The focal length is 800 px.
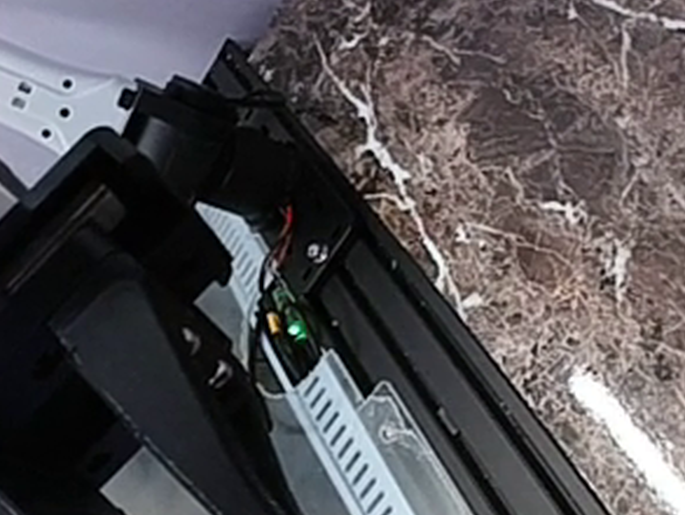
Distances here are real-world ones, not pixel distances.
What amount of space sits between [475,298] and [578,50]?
14.8cm

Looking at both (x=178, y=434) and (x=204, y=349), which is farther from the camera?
(x=204, y=349)

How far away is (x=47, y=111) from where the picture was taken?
0.47 meters

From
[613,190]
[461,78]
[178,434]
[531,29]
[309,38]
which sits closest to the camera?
[178,434]

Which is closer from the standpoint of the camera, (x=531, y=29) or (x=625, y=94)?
(x=625, y=94)

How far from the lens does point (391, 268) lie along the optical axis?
1.622ft

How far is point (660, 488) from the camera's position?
1.066ft

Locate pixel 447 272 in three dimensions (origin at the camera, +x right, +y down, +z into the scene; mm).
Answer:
(60, 9, 458)

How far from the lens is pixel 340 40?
0.60 m

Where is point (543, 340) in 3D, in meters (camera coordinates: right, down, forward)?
(0.102, 0.041, 0.395)

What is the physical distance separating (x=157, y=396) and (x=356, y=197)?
40.7 centimetres

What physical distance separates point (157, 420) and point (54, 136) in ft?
1.25

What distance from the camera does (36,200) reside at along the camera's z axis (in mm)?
152

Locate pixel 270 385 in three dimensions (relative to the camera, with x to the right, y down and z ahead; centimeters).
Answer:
(-5.0, 8.9, 55.3)

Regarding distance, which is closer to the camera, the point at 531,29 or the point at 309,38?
the point at 531,29

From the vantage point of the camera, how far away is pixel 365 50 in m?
0.57

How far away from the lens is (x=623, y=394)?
354 millimetres

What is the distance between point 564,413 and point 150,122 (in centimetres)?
29.9

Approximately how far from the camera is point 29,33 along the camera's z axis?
0.65 meters

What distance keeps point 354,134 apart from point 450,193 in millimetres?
114

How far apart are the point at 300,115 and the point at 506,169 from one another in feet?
0.73

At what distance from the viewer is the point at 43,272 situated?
0.478 feet

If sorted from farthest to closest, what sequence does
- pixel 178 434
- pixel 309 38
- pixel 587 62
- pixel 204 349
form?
pixel 309 38, pixel 587 62, pixel 204 349, pixel 178 434
